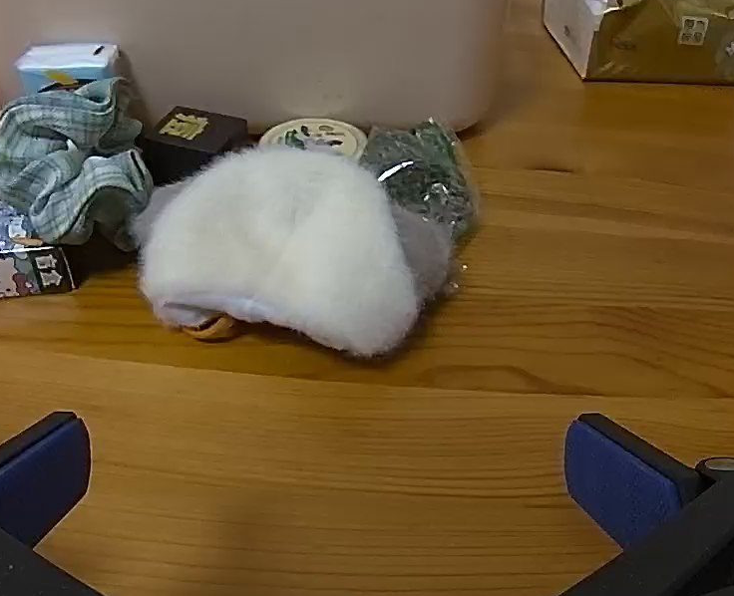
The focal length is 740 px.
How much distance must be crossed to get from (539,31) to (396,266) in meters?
0.326

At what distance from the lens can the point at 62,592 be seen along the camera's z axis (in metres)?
0.064

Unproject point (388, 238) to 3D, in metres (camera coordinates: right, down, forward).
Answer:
(0.007, -0.020, 0.256)

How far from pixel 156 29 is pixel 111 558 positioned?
23.4cm

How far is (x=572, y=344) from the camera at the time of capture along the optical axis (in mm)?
284

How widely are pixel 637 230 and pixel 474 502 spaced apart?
6.78 inches

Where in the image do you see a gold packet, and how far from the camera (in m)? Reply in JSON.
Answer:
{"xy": [673, 25], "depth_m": 0.419}

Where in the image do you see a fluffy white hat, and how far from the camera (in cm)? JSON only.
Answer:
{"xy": [279, 259], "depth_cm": 25.5}

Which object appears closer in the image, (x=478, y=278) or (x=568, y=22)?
(x=478, y=278)

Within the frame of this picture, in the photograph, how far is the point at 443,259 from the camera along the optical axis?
0.280 meters

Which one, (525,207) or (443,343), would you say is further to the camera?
(525,207)

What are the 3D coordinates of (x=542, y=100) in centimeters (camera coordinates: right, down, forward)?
(10.6, -11.8, 42.8)

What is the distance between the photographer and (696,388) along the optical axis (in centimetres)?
26.8

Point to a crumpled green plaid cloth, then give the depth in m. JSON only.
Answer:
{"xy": [65, 169], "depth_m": 0.270}

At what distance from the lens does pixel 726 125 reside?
0.419m

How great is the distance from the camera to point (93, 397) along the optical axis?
0.838ft

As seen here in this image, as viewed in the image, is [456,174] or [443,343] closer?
[443,343]

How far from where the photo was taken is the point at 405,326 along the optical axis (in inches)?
10.16

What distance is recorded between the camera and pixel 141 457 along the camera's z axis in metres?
0.239

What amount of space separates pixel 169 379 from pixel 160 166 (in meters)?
0.116

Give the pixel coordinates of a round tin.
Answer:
[314,137]
